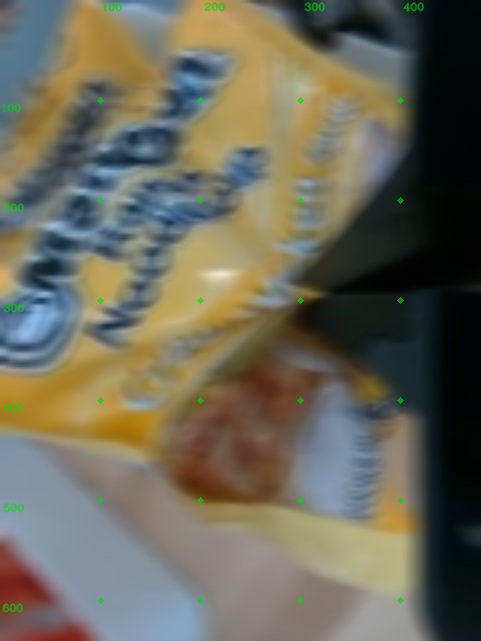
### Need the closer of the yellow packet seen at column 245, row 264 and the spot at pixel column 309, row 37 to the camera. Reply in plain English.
The yellow packet seen at column 245, row 264 is closest.

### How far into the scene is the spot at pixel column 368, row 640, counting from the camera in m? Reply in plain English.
Its depth is about 0.201 metres.

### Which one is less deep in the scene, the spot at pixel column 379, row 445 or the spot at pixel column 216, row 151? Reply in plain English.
The spot at pixel column 379, row 445, I think.

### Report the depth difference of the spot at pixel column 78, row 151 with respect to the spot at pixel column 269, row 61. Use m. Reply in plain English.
It's 0.073 metres farther away.

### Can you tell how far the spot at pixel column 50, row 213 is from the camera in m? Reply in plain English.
Estimated at 0.120 metres.

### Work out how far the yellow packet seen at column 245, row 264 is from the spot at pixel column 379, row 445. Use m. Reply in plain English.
Roughly 0.050 metres in a straight line.

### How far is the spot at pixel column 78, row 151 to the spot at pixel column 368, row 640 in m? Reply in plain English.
I'd say 0.242 metres.

